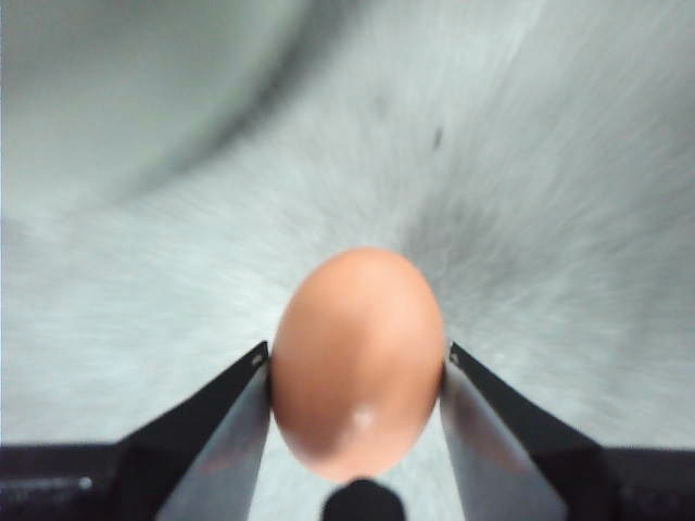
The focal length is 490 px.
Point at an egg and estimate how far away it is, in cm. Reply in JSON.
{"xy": [358, 353], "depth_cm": 10.3}
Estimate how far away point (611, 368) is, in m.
0.182
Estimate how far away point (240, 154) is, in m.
0.193
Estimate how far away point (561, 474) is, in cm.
7.0
